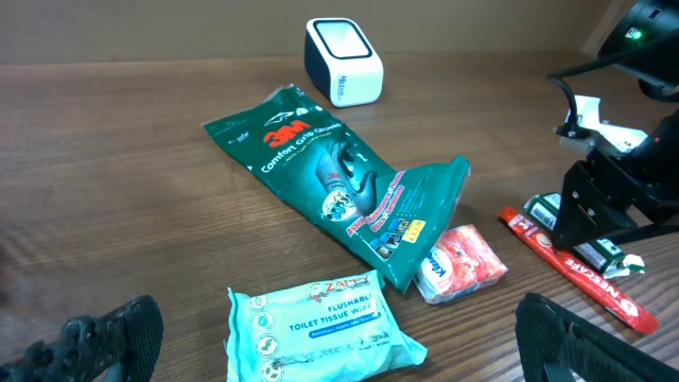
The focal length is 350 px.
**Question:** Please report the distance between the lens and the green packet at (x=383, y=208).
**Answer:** roughly 32.3 centimeters

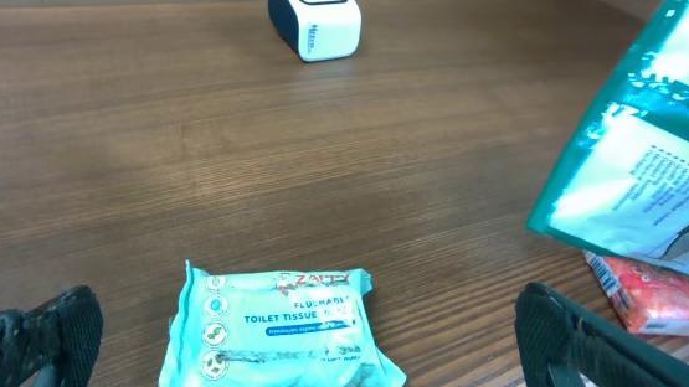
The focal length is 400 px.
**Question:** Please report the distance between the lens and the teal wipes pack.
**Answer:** roughly 22.0 centimeters

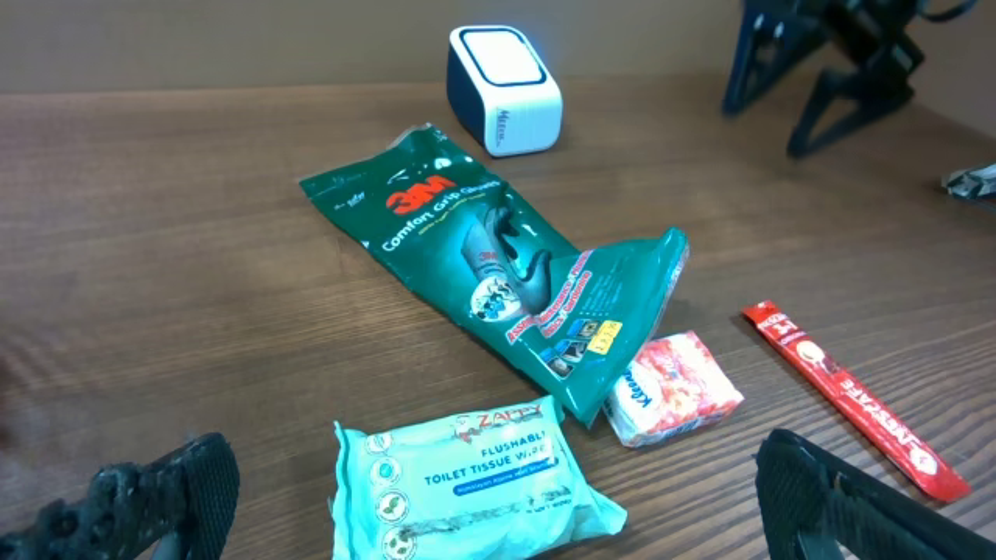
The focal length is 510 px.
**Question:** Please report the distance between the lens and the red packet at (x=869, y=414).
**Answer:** roughly 30.9 centimeters

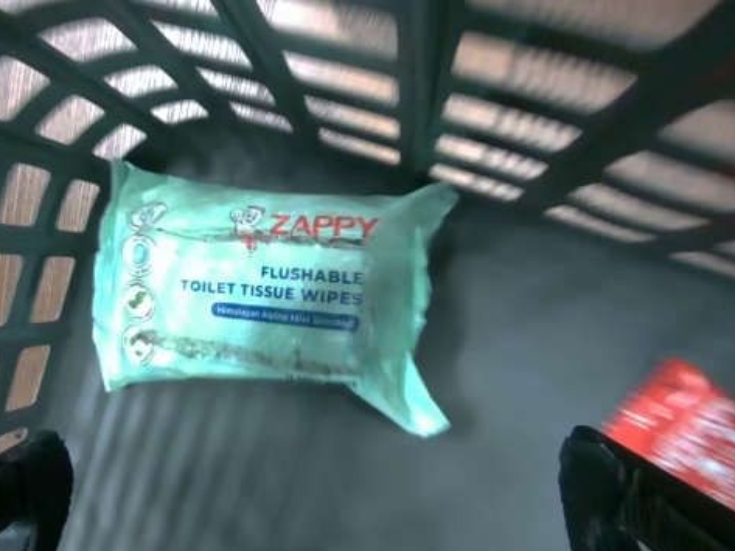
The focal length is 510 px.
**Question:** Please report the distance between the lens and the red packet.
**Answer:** roughly 15.5 centimeters

